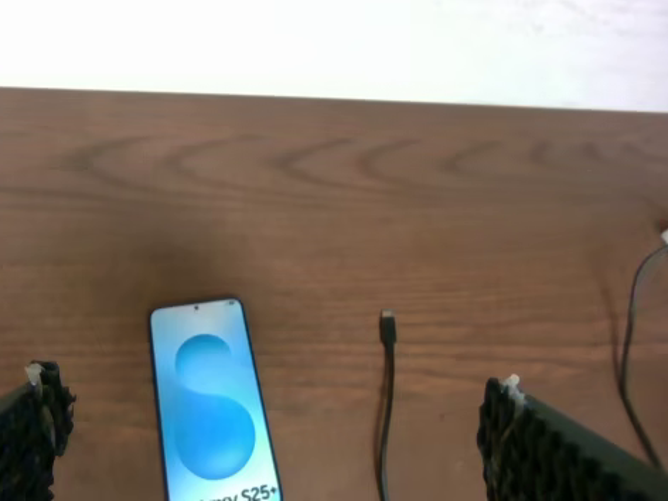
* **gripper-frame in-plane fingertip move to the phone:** 4.5 centimetres to the left and 18.0 centimetres down
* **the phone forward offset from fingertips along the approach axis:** 16.3 centimetres
